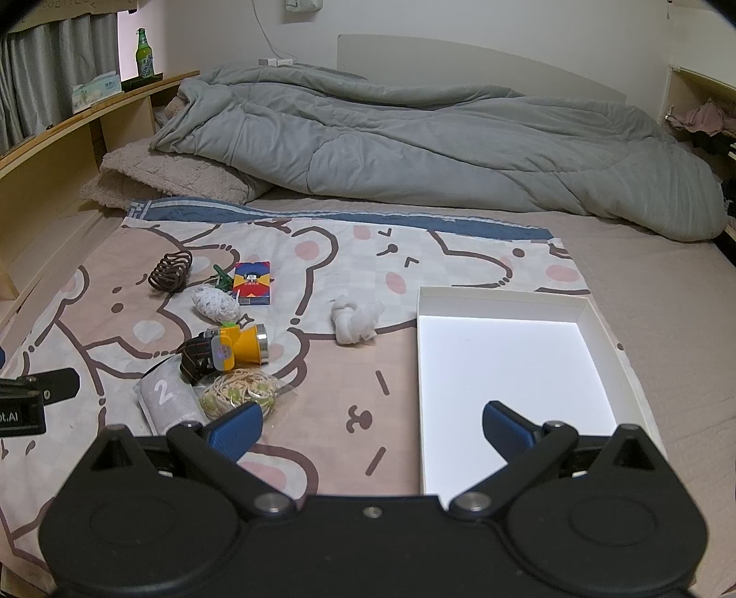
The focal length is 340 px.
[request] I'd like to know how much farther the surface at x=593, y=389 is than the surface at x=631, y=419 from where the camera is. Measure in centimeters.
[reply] 7.1 centimetres
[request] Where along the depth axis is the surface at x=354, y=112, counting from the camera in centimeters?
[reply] 79.9 centimetres
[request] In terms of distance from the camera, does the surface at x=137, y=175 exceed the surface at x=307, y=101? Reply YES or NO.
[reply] NO
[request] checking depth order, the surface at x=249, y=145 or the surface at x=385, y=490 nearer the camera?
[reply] the surface at x=385, y=490
